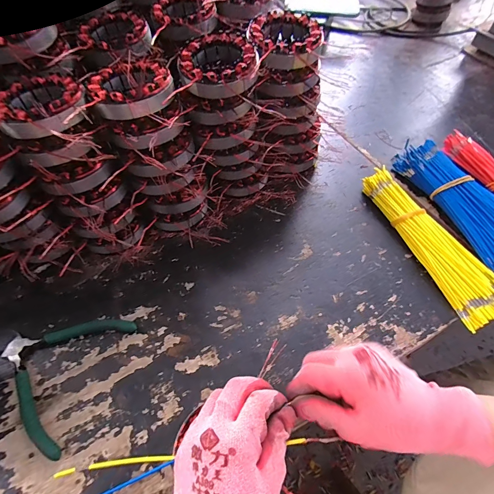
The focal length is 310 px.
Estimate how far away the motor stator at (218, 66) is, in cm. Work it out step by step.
Opposite edges: (176, 64), (259, 64)
Actual span: about 9.1 cm
Span in the image = 259 - 176 = 83 px
Distance = focal length * actual span / span in the image = 310 * 9.1 / 83 = 34.0 cm
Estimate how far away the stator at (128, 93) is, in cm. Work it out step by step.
Opposite edges: (84, 88), (174, 88)
Actual span: about 9.4 cm
Span in the image = 174 - 84 = 90 px
Distance = focal length * actual span / span in the image = 310 * 9.4 / 90 = 32.4 cm
